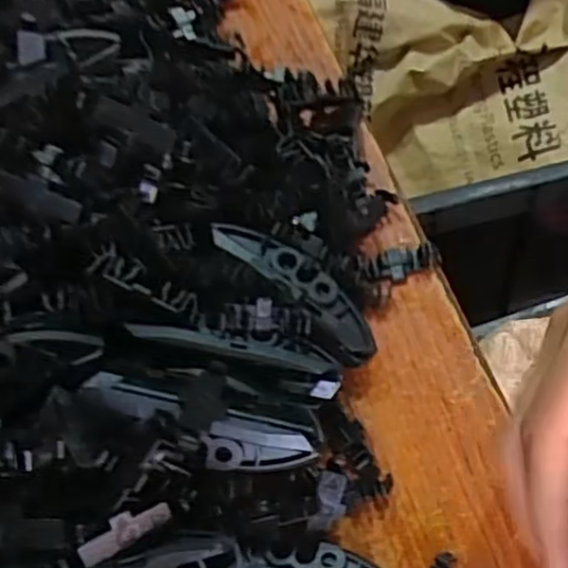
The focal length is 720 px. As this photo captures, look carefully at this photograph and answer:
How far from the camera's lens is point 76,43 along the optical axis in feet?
1.03

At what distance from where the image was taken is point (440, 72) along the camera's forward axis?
896mm

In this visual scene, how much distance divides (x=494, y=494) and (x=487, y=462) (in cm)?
1.2

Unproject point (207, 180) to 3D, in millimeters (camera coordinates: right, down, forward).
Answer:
(-25, -35, 287)

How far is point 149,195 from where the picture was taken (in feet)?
0.88

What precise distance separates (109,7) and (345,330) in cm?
17.1

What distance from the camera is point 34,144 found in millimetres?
267

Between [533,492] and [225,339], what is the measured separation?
114mm

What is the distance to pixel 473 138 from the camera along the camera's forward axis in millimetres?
896

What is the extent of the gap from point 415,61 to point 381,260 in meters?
0.65

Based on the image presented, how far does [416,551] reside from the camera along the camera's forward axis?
241 millimetres

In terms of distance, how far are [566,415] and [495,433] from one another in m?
0.07

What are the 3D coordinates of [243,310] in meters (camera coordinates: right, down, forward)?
(-0.012, 0.010, 0.253)

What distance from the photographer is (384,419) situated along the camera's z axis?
0.871 ft

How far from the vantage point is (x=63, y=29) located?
0.31 m

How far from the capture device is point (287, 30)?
0.36 m

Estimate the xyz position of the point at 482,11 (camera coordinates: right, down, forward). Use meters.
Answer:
(0.257, -0.335, 0.963)
